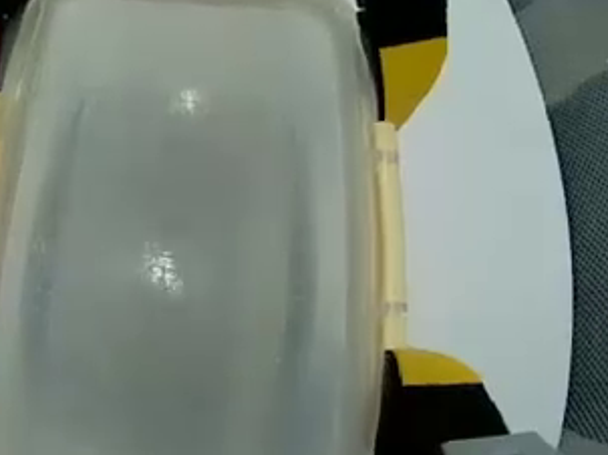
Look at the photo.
Measured from the camera, point (x=532, y=311) is 21.2 centimeters away.
Point (x=67, y=67) lies at roughly 11.4 centimeters from the camera.
Point (x=41, y=69) sits 11.1 centimeters from the camera.
Measured from the camera, point (x=37, y=105) is 11.1 centimeters away.
